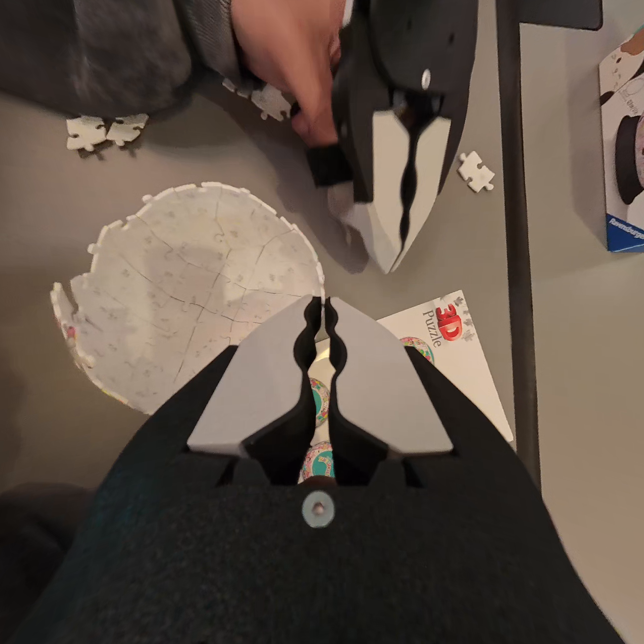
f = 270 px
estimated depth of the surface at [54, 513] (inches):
8.1
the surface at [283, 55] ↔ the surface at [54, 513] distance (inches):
13.7
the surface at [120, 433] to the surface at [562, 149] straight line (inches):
18.7
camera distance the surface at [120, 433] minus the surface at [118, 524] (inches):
6.4
